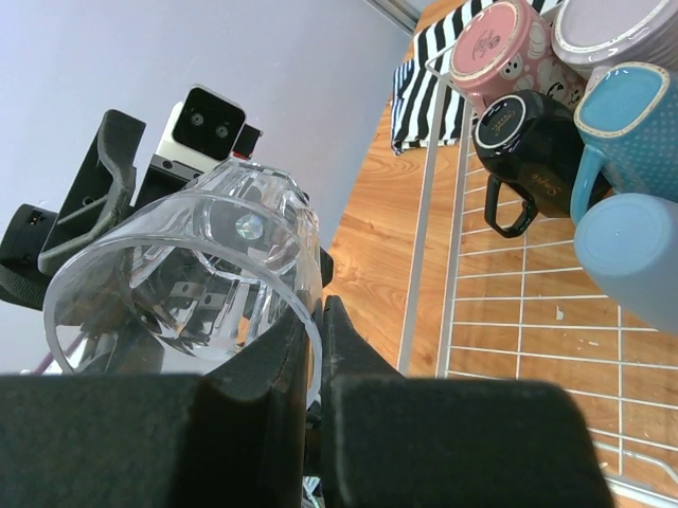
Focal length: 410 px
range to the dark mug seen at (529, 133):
12 inches
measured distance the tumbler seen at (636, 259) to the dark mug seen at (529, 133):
5 inches
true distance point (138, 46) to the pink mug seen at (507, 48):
23 inches
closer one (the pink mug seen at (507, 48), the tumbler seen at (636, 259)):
the tumbler
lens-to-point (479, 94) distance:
15 inches
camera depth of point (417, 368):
21 inches
